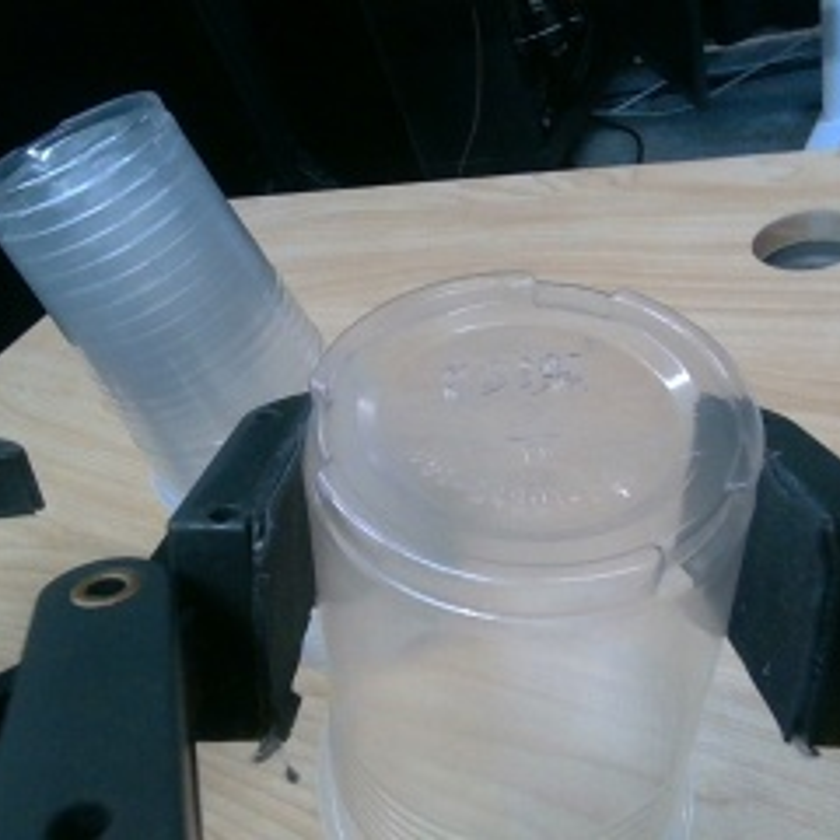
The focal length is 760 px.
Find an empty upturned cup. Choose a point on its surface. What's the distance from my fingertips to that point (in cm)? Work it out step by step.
Where the fingertips would meet: at (493, 463), depth ≈ 11.2 cm
Empty upturned cup: at (533, 526), depth ≈ 7.7 cm
Forward = object depth − fingertip depth = 7.7 − 11.2 = -3.5 cm
Right of the fingertips ≈ 0.1 cm
Down from the fingertips ≈ 0.4 cm
Distance = √(forward² + right² + down²) = √((-3.5)² + 0.1² + 0.4²) = 3.5 cm
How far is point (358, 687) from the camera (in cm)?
9.0
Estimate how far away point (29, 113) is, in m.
1.185
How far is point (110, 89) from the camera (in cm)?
131.2
